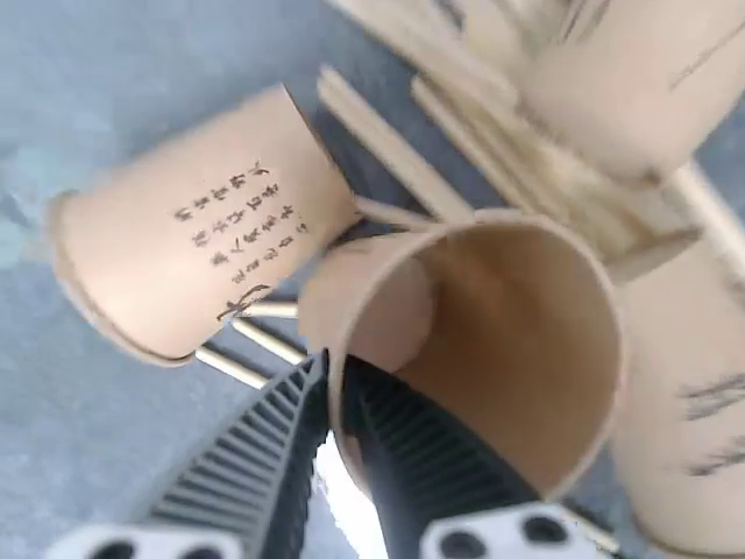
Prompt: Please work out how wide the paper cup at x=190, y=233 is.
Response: roughly 2.3 inches

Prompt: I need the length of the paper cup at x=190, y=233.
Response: Looks like 3.5 inches.

